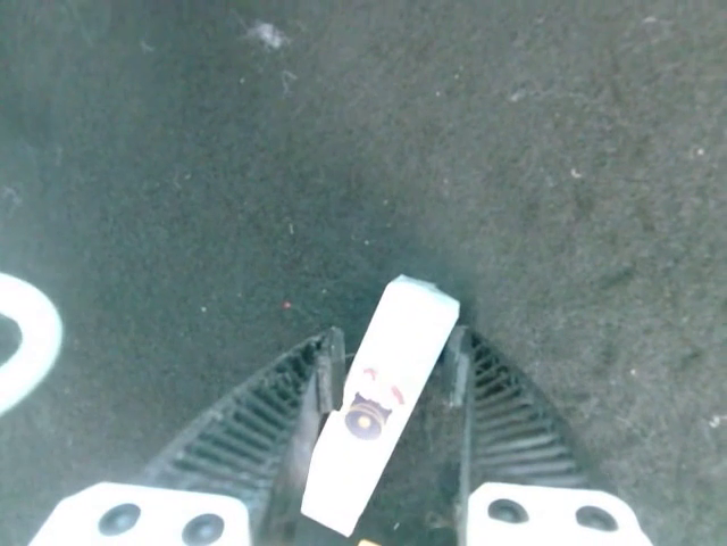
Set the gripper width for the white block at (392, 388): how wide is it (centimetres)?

approximately 1.7 centimetres

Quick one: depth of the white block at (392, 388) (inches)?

approximately 4.8 inches

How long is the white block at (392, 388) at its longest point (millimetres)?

approximately 69 millimetres

